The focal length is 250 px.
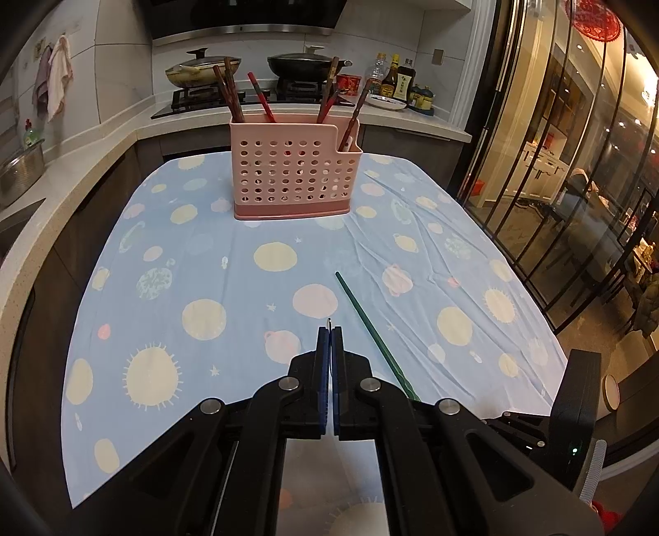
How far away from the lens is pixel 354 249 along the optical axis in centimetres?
34.5

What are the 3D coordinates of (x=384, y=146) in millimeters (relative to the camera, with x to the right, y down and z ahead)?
(209, -464, 879)

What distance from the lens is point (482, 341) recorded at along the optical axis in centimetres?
26.6

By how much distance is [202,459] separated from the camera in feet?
0.143

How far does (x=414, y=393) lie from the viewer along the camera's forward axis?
0.706ft

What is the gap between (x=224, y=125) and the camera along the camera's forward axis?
25.97 inches

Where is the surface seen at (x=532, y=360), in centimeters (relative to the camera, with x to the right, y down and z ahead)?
(27.8, 12.7, 24.9)

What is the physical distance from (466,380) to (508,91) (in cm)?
114.3

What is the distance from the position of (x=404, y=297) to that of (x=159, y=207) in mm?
411

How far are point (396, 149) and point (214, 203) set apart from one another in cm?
78.3

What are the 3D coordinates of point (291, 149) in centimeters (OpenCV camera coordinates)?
(-5.0, -15.1, 29.9)

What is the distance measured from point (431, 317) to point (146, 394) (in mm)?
319

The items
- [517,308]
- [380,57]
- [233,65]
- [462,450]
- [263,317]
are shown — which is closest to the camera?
[462,450]

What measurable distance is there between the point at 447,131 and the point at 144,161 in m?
1.165

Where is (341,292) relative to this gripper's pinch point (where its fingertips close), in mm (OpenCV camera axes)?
(13, -7, 160)

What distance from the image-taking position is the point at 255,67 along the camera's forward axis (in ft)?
3.084

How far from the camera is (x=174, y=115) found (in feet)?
2.026

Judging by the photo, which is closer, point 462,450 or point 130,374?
point 462,450

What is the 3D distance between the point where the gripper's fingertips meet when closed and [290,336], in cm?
12.3

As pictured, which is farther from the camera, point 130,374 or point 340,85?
point 340,85

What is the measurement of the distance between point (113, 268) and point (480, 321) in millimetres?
501

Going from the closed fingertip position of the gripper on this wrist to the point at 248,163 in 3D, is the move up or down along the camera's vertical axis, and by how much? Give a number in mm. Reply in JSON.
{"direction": "up", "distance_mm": 171}

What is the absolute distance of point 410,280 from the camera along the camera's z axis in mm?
320

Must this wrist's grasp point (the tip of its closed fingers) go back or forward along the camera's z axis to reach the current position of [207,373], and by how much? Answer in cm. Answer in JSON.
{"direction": "forward", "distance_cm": 6.9}

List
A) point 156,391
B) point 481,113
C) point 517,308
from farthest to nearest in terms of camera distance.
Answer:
point 481,113 → point 517,308 → point 156,391

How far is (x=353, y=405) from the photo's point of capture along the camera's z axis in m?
0.072

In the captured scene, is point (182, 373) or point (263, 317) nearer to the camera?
point (182, 373)
